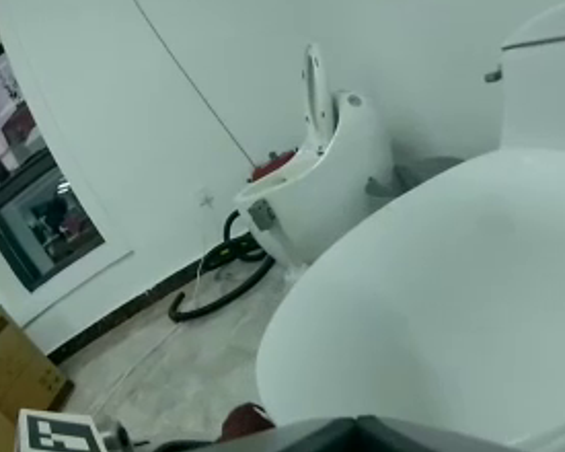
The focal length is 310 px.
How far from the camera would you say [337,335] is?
24.5 centimetres

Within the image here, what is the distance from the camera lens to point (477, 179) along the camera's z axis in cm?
35.1

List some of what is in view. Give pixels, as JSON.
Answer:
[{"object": "toilet lid", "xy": [508, 286]}]

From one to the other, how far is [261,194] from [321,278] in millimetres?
794

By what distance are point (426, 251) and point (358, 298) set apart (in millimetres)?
84

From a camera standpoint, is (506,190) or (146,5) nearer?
(506,190)

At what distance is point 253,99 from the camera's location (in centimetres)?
172.9

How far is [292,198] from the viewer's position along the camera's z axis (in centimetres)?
109.4

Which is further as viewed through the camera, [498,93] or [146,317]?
[146,317]

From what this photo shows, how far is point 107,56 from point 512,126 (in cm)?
187.1

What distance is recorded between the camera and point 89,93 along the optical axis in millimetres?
1558

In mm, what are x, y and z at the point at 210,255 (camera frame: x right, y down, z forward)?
(-399, 159, 1733)

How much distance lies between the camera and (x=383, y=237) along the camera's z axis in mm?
347

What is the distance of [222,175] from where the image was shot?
1.801 meters

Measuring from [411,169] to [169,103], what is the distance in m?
1.315

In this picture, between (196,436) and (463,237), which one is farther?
(196,436)

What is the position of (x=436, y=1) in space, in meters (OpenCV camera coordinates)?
(0.439, -0.726, 0.795)

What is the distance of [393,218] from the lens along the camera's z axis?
37.5 cm
